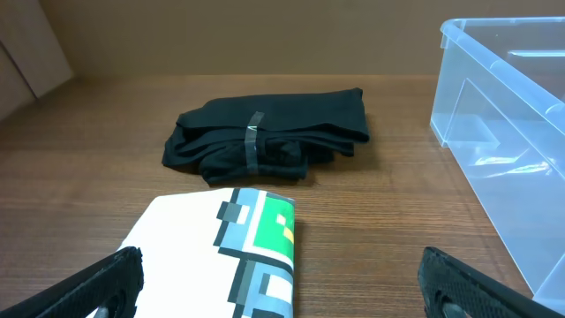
[request] Please say whether the black garment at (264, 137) lies to the right of the robot's hand. Write 1 for yes and 0 for no.
[reply] 0
[request] How much further along its pointing direction must the tool tip go to reach the level of the black garment?
[reply] Around 235 mm
